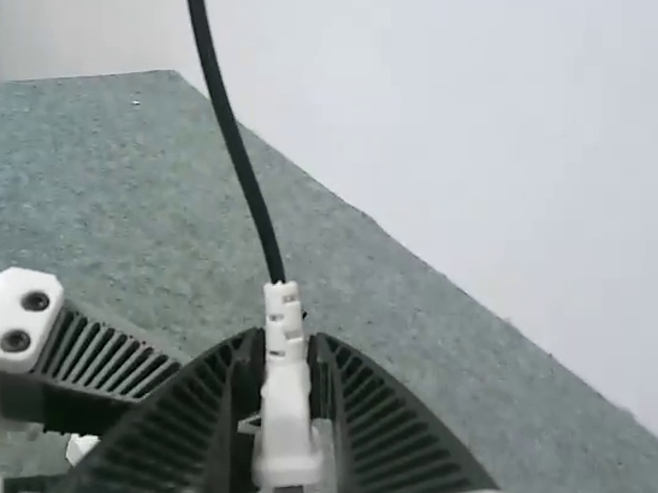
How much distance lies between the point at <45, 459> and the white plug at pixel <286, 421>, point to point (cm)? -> 25.7
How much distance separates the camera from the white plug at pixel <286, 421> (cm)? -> 11.3
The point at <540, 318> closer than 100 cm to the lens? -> Yep
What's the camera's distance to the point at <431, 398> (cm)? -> 42.9
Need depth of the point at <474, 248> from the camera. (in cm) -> 53.5
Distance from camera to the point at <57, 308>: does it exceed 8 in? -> Nope
